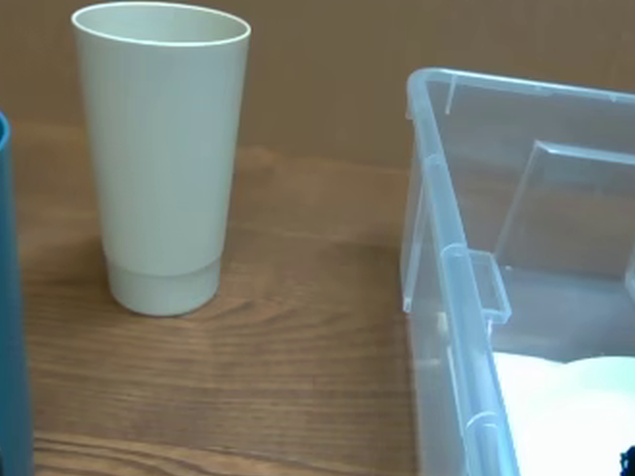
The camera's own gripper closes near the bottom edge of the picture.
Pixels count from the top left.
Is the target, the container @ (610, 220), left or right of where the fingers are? Right
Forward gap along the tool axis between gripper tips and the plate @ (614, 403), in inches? About 7.1 inches
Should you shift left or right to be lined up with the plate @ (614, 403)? Right
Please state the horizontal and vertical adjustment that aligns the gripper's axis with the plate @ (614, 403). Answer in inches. Right: 6.0 inches, then down: 5.6 inches
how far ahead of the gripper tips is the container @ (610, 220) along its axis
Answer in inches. About 13.3 inches
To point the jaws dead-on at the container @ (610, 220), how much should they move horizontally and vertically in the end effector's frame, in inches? Right: 8.3 inches, then down: 4.3 inches
